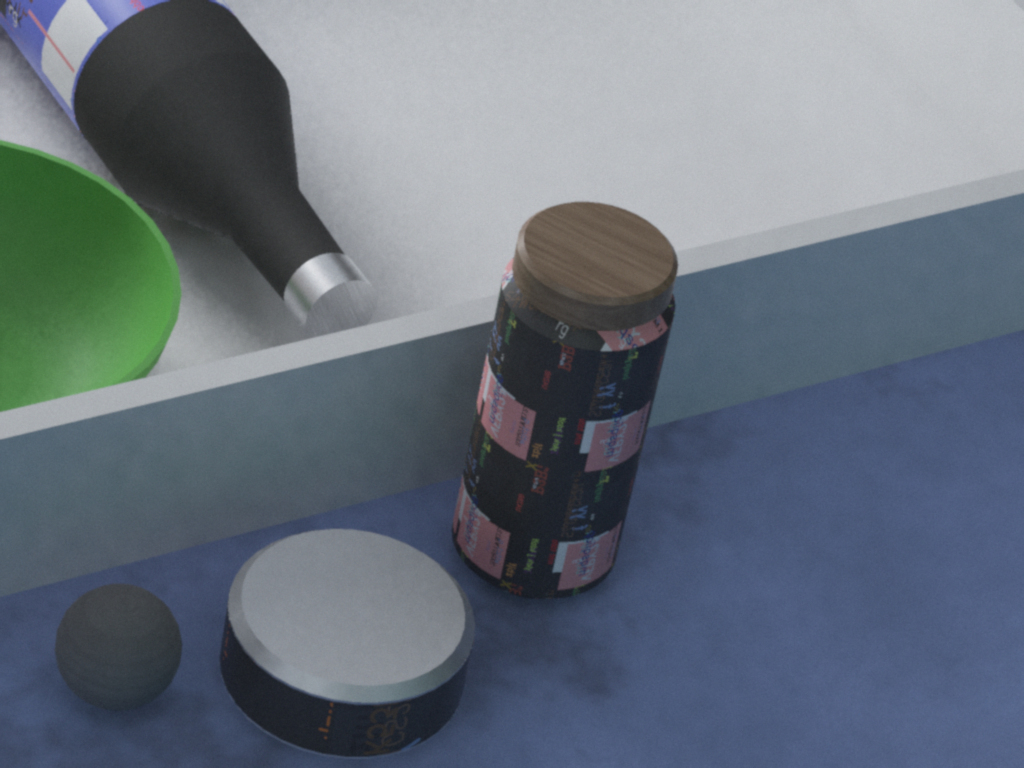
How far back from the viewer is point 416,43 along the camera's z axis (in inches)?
66.28

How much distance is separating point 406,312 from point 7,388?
0.544 feet

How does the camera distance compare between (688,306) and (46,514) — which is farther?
(688,306)

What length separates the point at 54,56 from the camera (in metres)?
1.562

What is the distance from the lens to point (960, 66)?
1690 mm

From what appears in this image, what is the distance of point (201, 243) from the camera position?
155.8 centimetres

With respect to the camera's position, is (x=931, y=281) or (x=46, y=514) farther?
(x=931, y=281)

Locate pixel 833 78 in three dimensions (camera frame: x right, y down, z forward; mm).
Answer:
(137, -130, 1713)

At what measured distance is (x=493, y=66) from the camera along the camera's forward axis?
1680mm

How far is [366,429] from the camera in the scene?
143.8 cm

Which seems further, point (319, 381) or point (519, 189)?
point (519, 189)

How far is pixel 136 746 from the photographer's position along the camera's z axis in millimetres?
1351

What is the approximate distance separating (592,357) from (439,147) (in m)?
0.291

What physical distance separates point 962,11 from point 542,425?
38.9cm

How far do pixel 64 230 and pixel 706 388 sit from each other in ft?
0.819

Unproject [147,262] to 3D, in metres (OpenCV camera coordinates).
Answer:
(-0.135, -0.045, 1.485)

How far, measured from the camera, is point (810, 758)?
139.8cm
